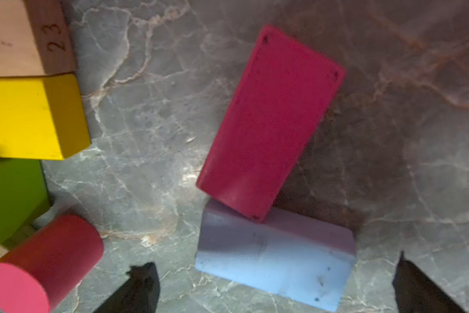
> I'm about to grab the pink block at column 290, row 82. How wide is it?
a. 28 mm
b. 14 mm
a
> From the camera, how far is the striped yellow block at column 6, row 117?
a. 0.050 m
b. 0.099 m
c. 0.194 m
b
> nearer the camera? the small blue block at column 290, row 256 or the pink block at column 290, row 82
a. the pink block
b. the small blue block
a
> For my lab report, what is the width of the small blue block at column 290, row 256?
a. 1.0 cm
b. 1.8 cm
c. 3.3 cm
c
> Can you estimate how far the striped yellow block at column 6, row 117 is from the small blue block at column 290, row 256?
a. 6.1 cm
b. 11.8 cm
b
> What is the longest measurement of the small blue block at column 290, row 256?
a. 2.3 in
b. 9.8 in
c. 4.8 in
a
